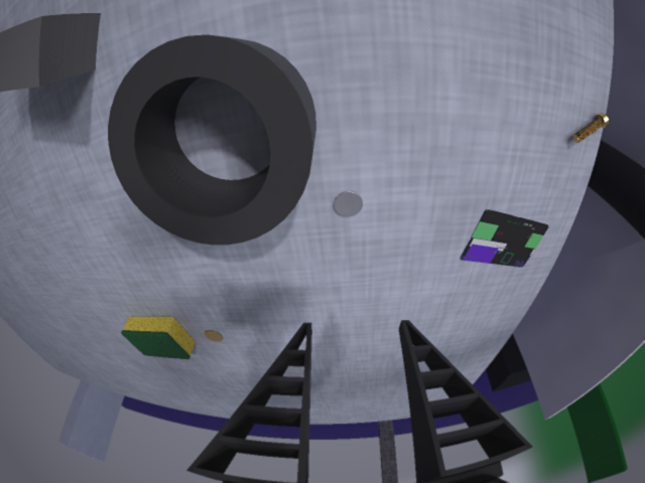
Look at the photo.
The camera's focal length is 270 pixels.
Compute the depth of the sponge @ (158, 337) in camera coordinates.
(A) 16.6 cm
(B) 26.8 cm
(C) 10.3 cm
(B)
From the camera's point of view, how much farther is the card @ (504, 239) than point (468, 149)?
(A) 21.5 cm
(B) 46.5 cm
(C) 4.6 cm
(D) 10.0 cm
(C)
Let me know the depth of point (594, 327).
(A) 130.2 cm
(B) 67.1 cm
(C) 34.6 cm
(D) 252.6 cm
(C)
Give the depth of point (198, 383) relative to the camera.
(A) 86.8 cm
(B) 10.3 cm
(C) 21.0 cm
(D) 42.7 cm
(D)
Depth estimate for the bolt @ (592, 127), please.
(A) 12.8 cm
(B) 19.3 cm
(A)
